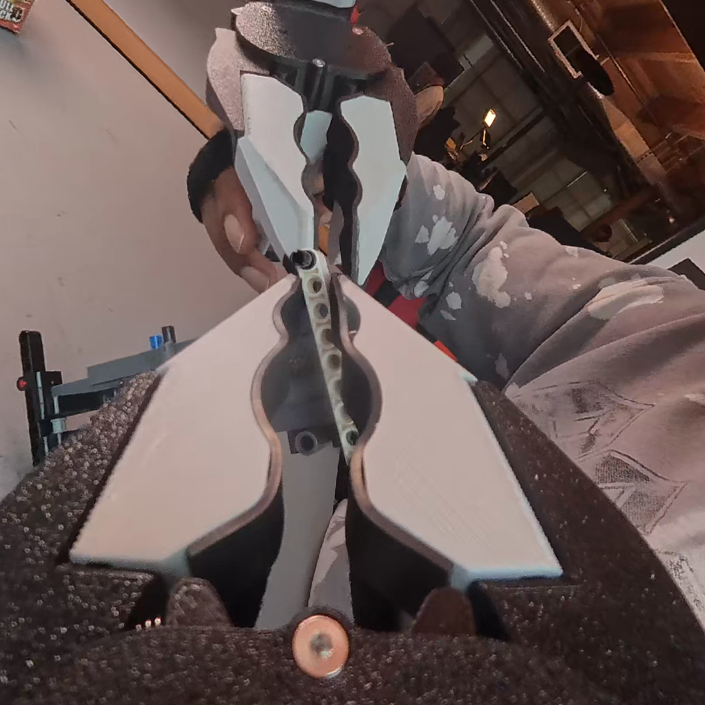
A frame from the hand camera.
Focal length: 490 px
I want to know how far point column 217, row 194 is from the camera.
21 centimeters or so.
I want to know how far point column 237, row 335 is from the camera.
11 centimeters or so.
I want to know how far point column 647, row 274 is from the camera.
39 centimeters or so.
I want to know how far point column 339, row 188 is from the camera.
19 centimeters or so.
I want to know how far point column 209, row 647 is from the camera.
5 centimeters or so.
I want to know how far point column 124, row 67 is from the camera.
60 centimeters or so.
